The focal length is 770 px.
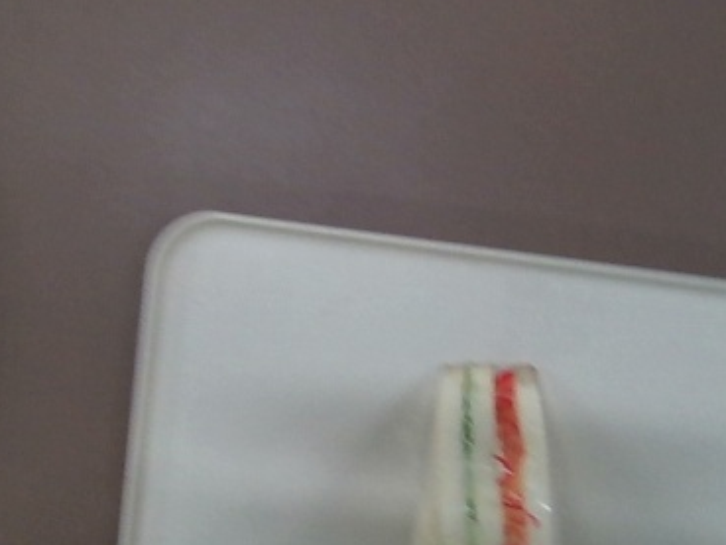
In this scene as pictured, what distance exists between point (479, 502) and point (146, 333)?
0.623 ft

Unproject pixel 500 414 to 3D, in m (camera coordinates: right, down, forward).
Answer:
(0.068, 0.070, 0.375)

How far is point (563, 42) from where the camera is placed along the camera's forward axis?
1.279 feet

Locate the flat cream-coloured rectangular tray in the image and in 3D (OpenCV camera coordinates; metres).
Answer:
(284, 447), at (-0.042, 0.093, 0.397)

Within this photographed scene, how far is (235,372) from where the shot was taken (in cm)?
39.7

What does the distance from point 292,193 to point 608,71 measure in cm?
16.7

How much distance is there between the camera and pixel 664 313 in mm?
390

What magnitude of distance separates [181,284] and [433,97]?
0.160 meters

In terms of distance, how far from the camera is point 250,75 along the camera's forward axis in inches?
15.56

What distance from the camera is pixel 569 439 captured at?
1.289 ft

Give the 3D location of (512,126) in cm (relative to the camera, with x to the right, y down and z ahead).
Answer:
(7.4, -7.2, 39.1)

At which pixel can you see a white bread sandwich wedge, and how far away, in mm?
(484, 506), 355 mm

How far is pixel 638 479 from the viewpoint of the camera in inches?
15.44

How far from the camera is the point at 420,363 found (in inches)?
15.52

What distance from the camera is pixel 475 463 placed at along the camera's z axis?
0.365 m

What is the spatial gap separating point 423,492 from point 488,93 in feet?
0.664
